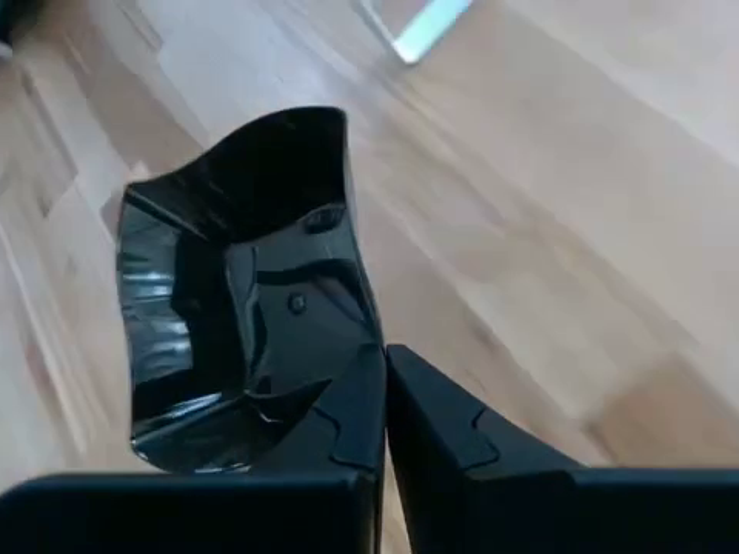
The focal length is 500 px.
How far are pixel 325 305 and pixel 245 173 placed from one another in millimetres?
44

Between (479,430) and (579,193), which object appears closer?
(479,430)

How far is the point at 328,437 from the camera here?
0.065 m

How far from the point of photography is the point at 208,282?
146mm

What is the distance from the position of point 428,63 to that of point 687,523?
0.207m

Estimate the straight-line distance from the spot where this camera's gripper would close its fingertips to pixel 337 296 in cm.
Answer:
2.5

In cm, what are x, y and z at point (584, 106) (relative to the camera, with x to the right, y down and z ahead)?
(7.7, -6.1, 18.3)

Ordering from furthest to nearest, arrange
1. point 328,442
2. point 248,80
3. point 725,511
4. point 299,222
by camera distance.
point 248,80 → point 299,222 → point 328,442 → point 725,511

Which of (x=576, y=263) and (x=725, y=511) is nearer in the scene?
(x=725, y=511)

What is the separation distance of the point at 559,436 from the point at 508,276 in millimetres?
57

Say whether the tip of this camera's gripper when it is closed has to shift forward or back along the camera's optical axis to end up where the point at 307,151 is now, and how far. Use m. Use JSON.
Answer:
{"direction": "forward", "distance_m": 0.020}

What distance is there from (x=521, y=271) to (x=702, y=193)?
6.0 centimetres

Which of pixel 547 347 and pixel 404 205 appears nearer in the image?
pixel 547 347

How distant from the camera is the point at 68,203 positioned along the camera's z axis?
1.027 ft

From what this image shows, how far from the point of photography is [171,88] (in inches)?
11.22

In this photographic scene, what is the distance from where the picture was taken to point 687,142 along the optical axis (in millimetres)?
167

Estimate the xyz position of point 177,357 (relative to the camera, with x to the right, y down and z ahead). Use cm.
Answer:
(-5.7, 2.4, 14.5)

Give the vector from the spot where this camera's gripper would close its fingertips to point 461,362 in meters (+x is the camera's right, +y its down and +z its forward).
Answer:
(0.030, 0.013, 0.078)

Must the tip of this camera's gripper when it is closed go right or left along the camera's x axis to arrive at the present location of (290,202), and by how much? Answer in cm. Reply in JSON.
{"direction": "left", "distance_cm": 2.6}

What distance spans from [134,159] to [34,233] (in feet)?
0.337

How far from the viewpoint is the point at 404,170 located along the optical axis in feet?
0.691

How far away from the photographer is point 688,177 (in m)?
0.166

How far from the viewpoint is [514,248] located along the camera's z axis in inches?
7.33

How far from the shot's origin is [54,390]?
290 mm

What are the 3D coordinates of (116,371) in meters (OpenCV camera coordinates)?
(-0.141, 0.053, 0.268)

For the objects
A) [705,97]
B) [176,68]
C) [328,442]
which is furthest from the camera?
[176,68]

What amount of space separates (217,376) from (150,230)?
0.051 meters
